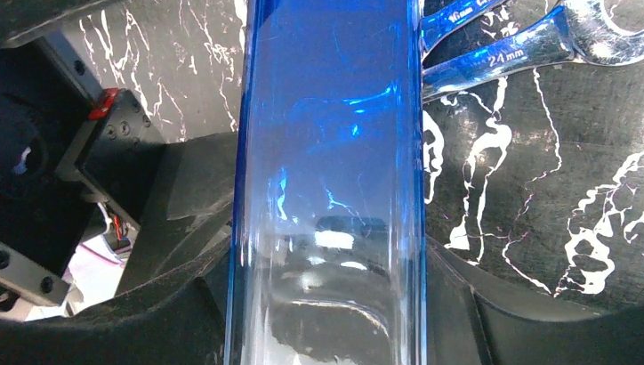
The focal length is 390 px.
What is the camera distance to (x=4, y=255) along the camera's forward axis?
0.125 metres

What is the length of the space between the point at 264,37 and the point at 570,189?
0.614 feet

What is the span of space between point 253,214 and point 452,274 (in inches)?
2.39

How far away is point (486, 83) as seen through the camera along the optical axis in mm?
216

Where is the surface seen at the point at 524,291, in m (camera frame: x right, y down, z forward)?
(0.045, 0.024, 0.084)

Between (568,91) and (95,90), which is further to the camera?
(568,91)

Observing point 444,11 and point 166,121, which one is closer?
point 444,11

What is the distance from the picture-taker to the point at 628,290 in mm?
215

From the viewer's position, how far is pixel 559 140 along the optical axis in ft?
0.674

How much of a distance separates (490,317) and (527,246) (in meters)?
0.195

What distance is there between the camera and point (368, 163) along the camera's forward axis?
12.1cm

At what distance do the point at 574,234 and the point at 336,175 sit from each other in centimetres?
17.8

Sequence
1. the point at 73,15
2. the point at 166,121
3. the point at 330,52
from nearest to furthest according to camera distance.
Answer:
the point at 73,15 → the point at 330,52 → the point at 166,121

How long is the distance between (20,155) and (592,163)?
256mm

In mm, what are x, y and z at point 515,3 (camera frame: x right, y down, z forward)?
(99, -91, 193)

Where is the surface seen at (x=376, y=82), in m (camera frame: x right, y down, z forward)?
(0.018, -0.032, 0.124)

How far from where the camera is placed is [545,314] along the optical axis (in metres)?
0.064

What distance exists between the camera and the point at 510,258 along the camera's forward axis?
0.248 m

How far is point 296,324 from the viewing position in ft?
0.374

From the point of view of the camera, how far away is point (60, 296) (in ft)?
0.465

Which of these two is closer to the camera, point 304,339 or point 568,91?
point 304,339

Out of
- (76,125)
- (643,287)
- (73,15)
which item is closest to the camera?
(73,15)

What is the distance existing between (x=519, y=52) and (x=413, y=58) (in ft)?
0.342
